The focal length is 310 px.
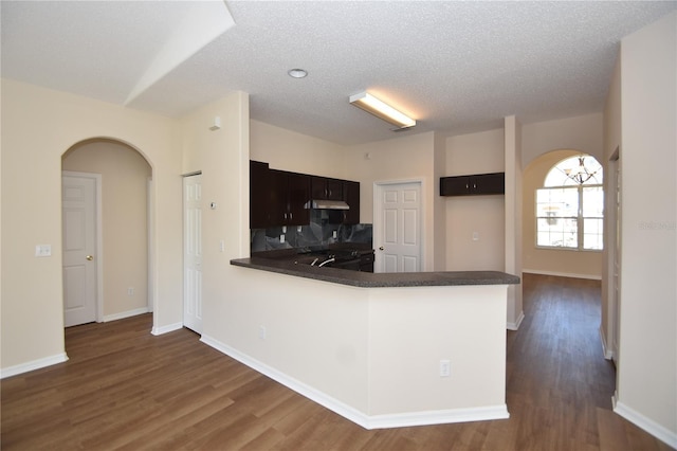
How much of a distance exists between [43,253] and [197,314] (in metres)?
1.65

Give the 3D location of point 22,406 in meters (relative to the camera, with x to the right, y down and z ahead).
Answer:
(-2.46, 1.40, 2.43)

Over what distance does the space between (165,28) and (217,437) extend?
3084 millimetres

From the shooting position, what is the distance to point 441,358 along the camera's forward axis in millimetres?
2246

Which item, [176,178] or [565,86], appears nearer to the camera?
[565,86]

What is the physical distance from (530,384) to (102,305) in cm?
519

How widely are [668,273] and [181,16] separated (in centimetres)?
390

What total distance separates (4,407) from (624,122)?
509 centimetres

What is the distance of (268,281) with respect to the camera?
2898 millimetres

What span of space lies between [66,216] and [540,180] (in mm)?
9508

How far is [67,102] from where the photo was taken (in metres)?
3.20

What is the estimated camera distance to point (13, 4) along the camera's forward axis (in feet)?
7.02

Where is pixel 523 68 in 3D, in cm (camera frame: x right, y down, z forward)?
(158, -135, 268)

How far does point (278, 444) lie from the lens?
6.60 ft

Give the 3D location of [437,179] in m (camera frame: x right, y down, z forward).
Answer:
(1.50, -0.70, 4.73)

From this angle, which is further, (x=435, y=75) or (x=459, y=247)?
(x=459, y=247)

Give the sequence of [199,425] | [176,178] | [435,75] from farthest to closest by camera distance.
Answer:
[176,178]
[435,75]
[199,425]

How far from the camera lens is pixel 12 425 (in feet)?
7.28

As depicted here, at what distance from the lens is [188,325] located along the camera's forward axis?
4078 millimetres

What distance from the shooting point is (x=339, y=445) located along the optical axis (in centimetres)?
200

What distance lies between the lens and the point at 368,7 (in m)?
1.91

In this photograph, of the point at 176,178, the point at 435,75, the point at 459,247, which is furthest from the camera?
the point at 459,247

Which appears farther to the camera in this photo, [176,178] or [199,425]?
[176,178]
